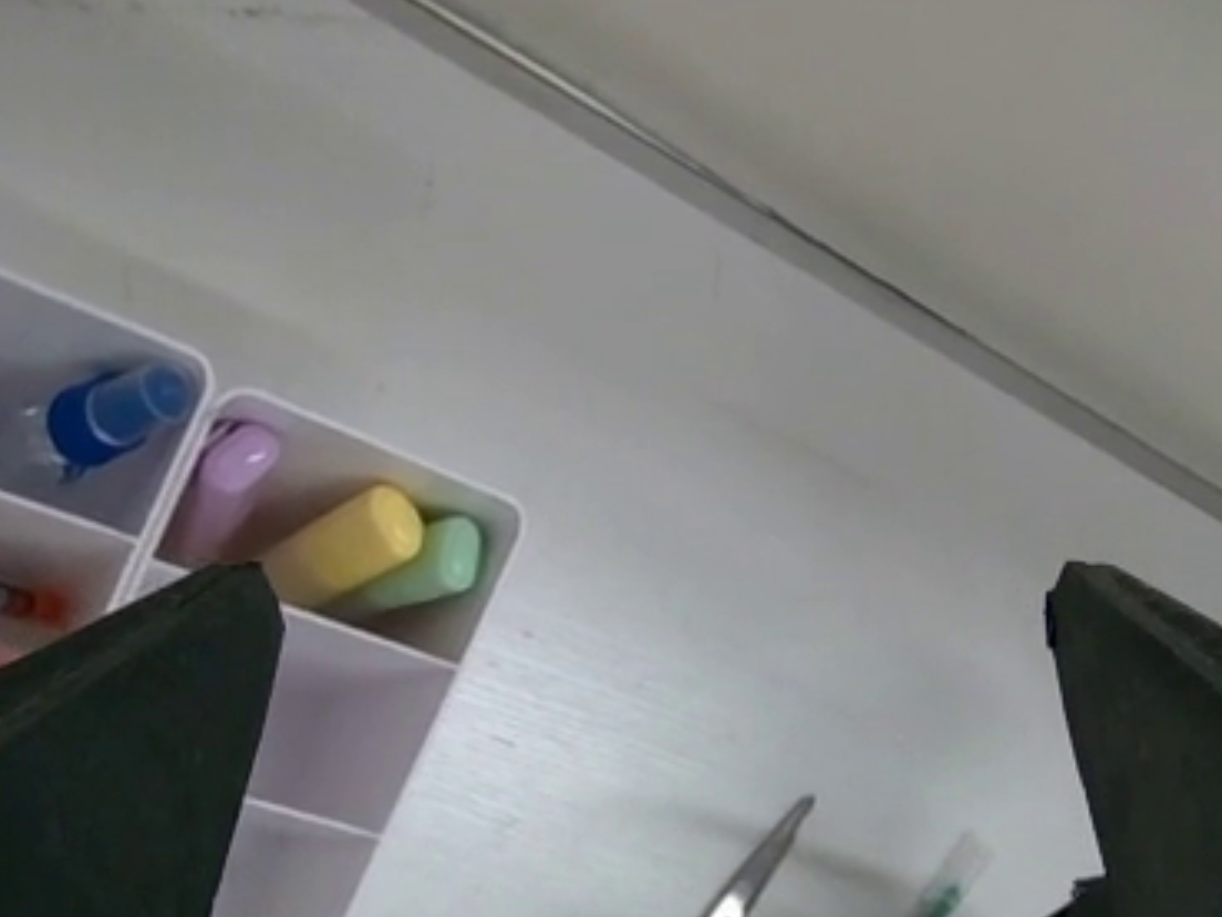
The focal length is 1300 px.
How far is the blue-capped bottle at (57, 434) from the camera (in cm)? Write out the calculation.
Real size ≈ 2.4 cm
Endpoints: (46, 399), (73, 481)
Size in pixels = √((73 − 46)² + (481 − 399)²) = 86 px
Distance = focal length × real size / size in pixels = 1300 × 2.4 / 86 = 36.3 cm
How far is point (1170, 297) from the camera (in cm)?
66.3
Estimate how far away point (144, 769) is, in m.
0.12
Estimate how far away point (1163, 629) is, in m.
0.12
